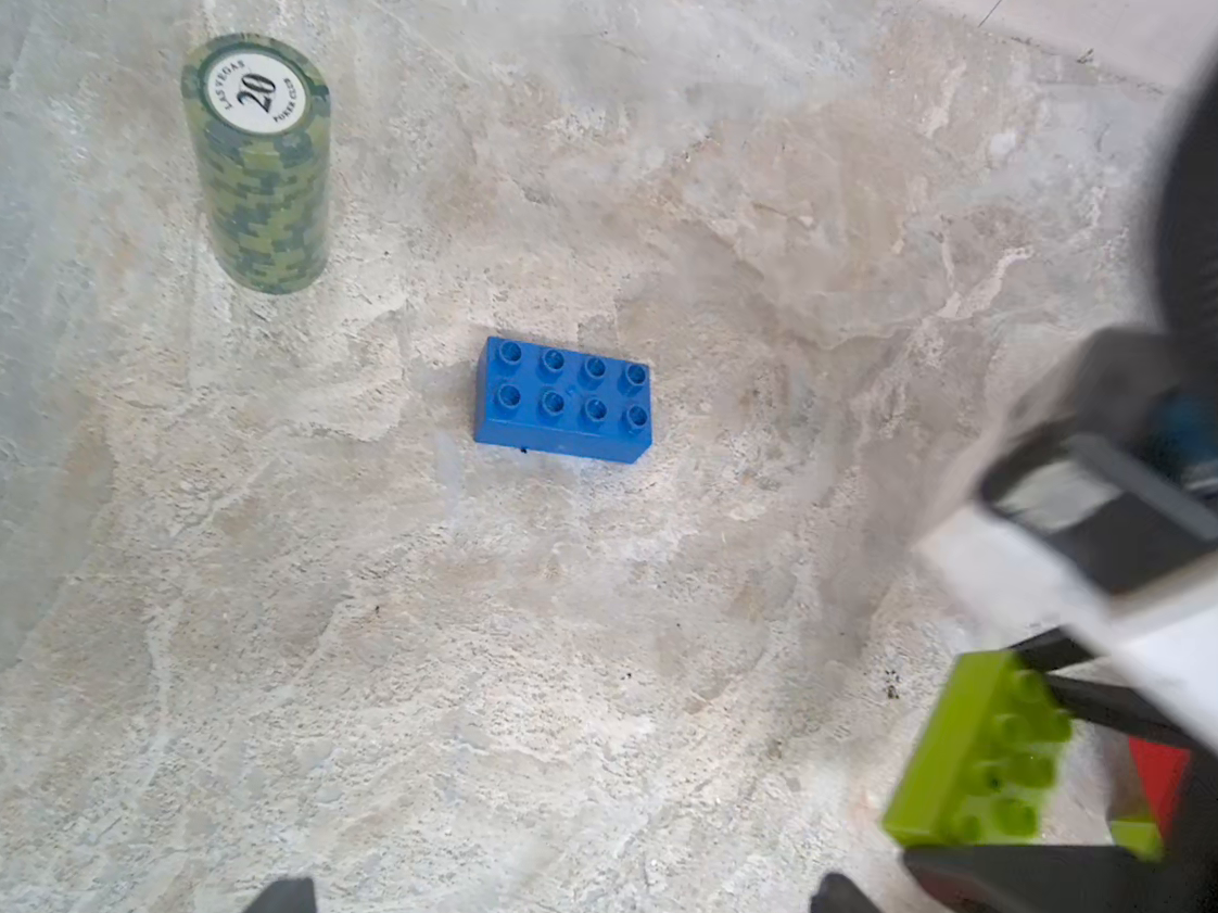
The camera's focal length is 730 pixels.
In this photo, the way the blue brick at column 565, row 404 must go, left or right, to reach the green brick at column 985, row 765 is right.
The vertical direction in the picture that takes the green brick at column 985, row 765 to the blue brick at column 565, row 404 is up.
